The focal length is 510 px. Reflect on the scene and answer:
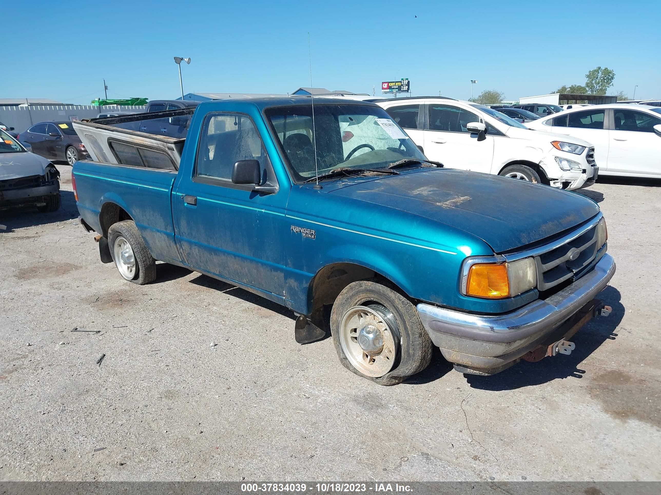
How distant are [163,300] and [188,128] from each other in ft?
5.85

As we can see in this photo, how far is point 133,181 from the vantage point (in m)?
5.16

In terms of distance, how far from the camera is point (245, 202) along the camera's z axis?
13.0 ft

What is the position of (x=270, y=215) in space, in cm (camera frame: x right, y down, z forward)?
(-45, -24, 378)

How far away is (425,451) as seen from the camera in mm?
2877

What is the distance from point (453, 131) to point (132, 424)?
25.6 ft

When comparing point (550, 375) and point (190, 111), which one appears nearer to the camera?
point (550, 375)

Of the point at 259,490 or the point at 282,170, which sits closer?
the point at 259,490

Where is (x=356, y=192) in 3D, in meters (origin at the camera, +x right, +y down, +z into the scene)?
(0.18, -0.38, 3.53)

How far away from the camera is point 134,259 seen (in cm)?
564

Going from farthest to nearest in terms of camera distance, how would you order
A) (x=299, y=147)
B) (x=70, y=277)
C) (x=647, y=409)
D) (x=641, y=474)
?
(x=70, y=277), (x=299, y=147), (x=647, y=409), (x=641, y=474)

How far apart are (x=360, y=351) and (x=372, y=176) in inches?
52.8

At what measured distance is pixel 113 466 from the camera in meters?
2.85

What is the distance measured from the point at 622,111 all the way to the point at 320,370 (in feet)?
32.5

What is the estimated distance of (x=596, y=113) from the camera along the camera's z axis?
10883 mm

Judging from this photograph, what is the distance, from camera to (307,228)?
3.54 meters

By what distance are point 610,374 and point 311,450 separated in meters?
2.19

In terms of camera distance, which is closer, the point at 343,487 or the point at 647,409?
the point at 343,487

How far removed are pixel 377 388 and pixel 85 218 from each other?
443cm

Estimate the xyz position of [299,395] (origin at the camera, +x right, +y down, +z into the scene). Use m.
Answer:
(-0.21, 1.01, 3.47)

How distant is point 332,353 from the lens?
13.3 feet

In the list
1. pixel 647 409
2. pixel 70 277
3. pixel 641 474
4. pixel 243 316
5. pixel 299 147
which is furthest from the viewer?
pixel 70 277

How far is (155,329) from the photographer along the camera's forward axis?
460 centimetres
